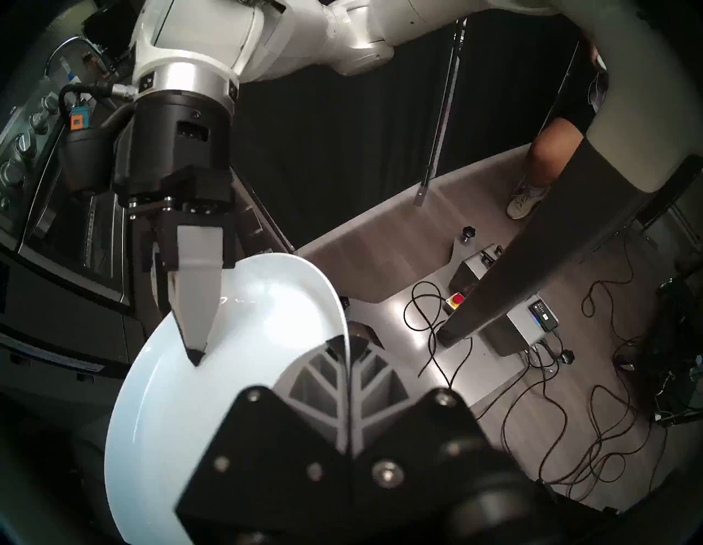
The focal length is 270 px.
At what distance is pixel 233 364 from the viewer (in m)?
0.16

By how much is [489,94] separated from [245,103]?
1.05 metres

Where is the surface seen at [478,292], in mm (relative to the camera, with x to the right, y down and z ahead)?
(304, 51, 616)

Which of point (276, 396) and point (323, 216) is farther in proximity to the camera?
point (323, 216)

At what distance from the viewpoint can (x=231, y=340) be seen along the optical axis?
0.568 ft

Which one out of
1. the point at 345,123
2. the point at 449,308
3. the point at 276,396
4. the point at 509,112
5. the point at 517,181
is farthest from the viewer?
the point at 517,181

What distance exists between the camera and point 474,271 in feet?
3.02

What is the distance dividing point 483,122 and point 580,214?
1238 mm

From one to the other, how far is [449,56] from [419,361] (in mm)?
1175

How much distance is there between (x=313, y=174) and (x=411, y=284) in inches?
26.98

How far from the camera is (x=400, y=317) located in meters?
1.15

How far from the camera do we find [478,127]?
1258 mm

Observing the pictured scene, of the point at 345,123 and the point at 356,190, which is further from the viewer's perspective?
the point at 356,190

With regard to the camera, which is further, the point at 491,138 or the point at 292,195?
the point at 491,138

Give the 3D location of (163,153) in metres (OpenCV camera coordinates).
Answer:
(-0.102, -0.064, 0.131)

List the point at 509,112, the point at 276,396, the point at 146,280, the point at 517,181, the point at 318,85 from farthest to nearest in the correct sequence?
the point at 517,181, the point at 509,112, the point at 318,85, the point at 146,280, the point at 276,396

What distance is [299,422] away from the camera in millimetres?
66

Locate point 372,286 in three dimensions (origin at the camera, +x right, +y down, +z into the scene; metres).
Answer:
(0.112, 0.078, 1.315)

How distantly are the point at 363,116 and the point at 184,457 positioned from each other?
1.04 m

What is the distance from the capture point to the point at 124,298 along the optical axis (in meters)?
0.39

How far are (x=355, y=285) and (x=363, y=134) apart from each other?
682 millimetres

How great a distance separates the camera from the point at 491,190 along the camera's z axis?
148.7 centimetres

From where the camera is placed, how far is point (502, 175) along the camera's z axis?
152.4 centimetres
